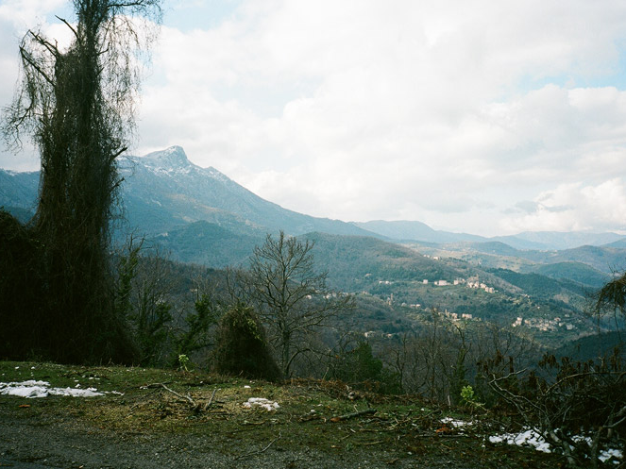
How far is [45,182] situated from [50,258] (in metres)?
2.21

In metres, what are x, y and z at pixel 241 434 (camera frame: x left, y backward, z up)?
(0.90, -4.74, -2.50)

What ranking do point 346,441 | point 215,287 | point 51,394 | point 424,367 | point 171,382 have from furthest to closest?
point 424,367, point 215,287, point 171,382, point 51,394, point 346,441

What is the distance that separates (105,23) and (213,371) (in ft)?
36.9

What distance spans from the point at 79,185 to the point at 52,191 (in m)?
0.70

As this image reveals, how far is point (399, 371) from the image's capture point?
29.8m

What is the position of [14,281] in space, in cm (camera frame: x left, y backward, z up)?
(744, -933, -118)

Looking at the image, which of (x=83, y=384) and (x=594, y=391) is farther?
(x=83, y=384)

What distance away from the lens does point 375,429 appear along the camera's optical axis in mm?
5143

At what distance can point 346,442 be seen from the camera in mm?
4649

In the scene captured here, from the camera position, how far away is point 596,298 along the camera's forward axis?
7.07 m

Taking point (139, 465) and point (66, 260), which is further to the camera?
point (66, 260)

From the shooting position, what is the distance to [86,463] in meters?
3.73

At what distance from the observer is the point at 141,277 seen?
2929 cm

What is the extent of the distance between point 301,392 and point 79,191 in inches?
322

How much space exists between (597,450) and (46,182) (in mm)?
12698

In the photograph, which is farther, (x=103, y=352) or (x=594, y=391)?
(x=103, y=352)

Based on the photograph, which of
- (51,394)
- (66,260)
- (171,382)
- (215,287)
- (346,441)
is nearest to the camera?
(346,441)

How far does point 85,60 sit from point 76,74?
576 mm

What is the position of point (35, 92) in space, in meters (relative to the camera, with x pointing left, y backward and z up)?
(8.42, -11.37, 4.31)

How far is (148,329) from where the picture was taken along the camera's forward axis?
1949 cm

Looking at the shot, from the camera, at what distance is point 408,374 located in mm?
43640

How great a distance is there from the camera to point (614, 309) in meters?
6.90
